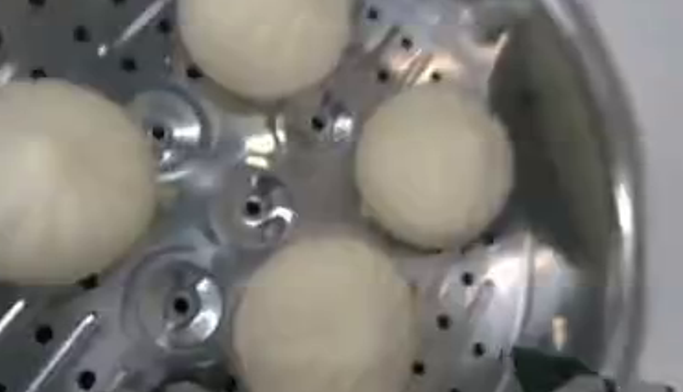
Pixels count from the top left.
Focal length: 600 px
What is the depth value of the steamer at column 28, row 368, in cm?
21.4 centimetres
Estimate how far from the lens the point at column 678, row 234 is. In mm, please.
461 millimetres
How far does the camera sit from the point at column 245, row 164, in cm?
26.3 centimetres
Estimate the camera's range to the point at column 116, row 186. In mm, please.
203 millimetres
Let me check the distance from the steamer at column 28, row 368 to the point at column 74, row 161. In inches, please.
3.2 inches
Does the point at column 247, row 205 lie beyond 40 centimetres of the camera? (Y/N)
N
